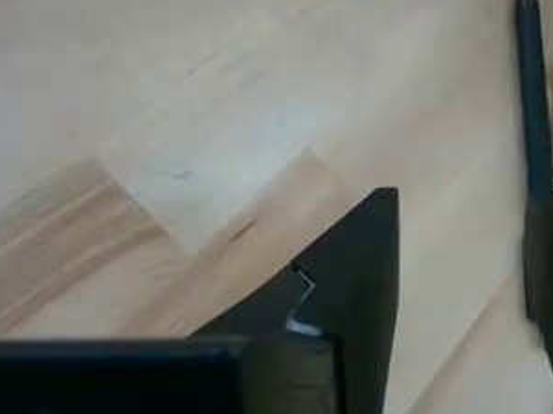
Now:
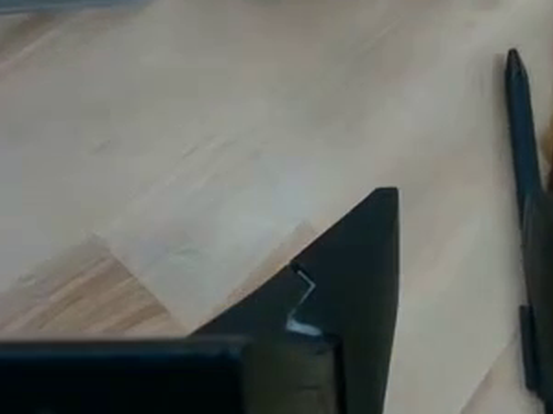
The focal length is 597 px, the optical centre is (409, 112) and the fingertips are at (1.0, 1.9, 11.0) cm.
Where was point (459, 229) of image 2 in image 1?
[465, 165]
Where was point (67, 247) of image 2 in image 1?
[63, 166]
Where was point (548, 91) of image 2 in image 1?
out of view
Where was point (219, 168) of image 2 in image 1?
[217, 91]
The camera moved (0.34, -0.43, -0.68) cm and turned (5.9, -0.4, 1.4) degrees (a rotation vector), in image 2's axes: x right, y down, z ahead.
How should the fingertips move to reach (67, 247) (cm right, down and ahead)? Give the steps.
In image 1: (63, 166)
Lens distortion: small
Without the rotation = (63, 166) rotated by (-5.9, 0.4, -1.4) degrees = (65, 237)
Shift in y = 237 - 247 = -10 px
Pixels from centre = 237 - 112 = 125 px
Depth = (focal length * move down - pixels from centre * move ahead) / shift = (597 * (-0.43) - 125 * (-0.68)) / (-10) = (-256.71 - (-85)) / (-10) = -171.71 / (-10) = 17.2 cm
Right of the camera = (x - centre x) * depth / focal length = (67 - 409) * 17.2 / 597 = -9.9 cm
Down from the camera = (y - centre y) * depth / focal length = (247 - 112) * 17.2 / 597 = 3.9 cm
Offset = (right, down, depth) - fingertips = (-9.9, 3.9, 17.2) - (1.0, 1.9, 11.0) = (-10.9, 2.0, 6.2) cm
Would closing now pinch that exact spot? no
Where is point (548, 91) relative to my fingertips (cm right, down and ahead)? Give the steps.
In image 1: out of view, so can't triangulate
Estimated depth ~ 26.0 cm
Right of the camera = (x - centre x) * depth / focal length = (548 - 409) * 26.0 / 597 = 6.1 cm
Down from the camera = (y - centre y) * depth / focal length = (91 - 112) * 26.0 / 597 = -0.9 cm
Offset = (right, down, depth) - fingertips = (6.1, -0.9, 26.0) - (1.0, 1.9, 11.0) = (5.1, -2.8, 15.0) cm
Would closing now pinch that exact spot? no
